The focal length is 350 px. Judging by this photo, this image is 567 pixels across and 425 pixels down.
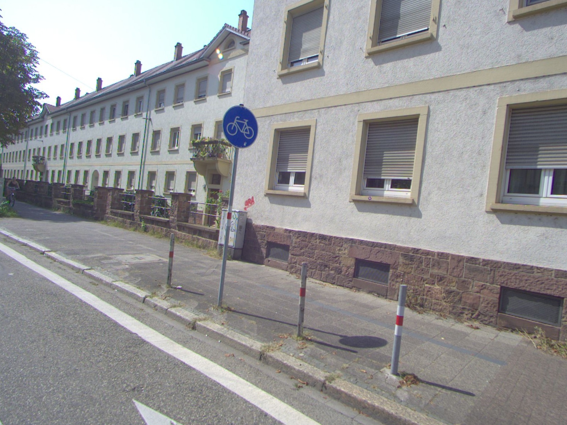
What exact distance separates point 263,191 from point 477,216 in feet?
17.4

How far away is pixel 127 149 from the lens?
30.5m

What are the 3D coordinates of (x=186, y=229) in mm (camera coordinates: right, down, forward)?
(-3191, 543, 11783)

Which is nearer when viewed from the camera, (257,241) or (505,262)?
(505,262)

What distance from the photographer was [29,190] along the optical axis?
27.6 metres

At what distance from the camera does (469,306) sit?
5.58 m

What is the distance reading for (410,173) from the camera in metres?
6.66

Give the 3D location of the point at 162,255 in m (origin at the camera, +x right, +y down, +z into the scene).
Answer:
(-3.03, 1.07, 9.00)

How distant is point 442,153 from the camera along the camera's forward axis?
6144 mm

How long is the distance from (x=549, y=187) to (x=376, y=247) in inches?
117

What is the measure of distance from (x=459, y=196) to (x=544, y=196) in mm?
1218

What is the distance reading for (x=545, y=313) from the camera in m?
4.95

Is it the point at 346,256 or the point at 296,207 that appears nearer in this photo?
the point at 346,256

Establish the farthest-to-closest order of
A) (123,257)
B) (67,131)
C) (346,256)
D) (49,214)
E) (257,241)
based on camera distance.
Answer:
(67,131) → (49,214) → (257,241) → (123,257) → (346,256)

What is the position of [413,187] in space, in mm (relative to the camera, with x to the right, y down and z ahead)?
(2453, -450, 6466)

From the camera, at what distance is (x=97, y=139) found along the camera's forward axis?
3549cm

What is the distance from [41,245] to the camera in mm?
9316

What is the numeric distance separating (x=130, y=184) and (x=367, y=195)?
2671 centimetres

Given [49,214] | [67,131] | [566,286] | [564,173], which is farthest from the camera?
[67,131]

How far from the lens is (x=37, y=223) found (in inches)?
549

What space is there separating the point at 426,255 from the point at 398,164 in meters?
1.85

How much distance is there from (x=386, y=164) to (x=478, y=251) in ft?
7.90

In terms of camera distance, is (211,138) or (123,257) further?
(211,138)
